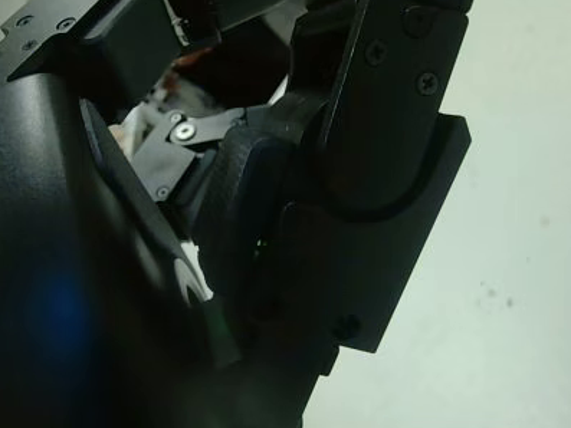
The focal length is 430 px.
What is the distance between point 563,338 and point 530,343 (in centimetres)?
1.2

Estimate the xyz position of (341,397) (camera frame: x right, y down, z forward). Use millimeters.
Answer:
(30, 100, 249)

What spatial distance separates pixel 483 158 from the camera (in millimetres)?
256

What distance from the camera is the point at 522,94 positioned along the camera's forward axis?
10.17 inches

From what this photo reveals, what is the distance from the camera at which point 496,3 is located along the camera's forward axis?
1.030 feet

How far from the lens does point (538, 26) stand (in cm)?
27.4

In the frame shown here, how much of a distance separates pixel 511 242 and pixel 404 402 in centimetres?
9.1

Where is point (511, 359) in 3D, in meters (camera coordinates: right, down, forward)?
(0.090, 0.059, 0.194)

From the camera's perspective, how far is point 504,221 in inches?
8.98

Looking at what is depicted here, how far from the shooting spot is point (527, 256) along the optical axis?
0.691 ft

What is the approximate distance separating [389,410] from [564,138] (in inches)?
6.12

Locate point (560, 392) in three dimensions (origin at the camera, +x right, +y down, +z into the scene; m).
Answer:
(0.098, 0.065, 0.176)

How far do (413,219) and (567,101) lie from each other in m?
0.196

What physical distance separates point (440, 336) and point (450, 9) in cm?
17.8

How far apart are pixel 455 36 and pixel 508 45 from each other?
245 mm

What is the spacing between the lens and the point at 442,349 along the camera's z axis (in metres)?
0.219

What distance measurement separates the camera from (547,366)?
183 millimetres

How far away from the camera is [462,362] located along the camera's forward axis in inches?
8.24
